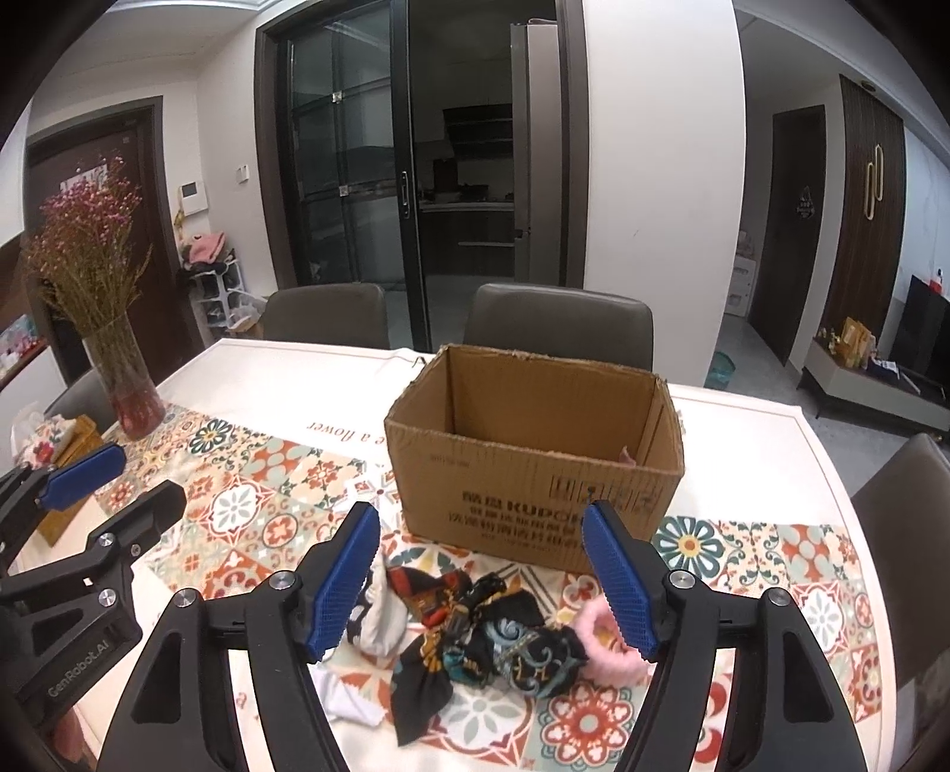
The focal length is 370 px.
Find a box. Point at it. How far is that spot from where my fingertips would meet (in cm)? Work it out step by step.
Where the fingertips would meet: at (483, 510), depth ≈ 12.9 cm
Box: at (534, 468), depth ≈ 25.3 cm
Ahead = object depth - fingertip depth = 25.3 - 12.9 = 12.4 cm
Right of the fingertips ≈ 3.7 cm
Down from the fingertips ≈ 0.5 cm
Distance = √(ahead² + right² + down²) = √(12.4² + 3.7² + 0.5²) = 12.9 cm
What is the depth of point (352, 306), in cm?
75.3
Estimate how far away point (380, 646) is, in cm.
24.0
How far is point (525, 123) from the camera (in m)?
1.175
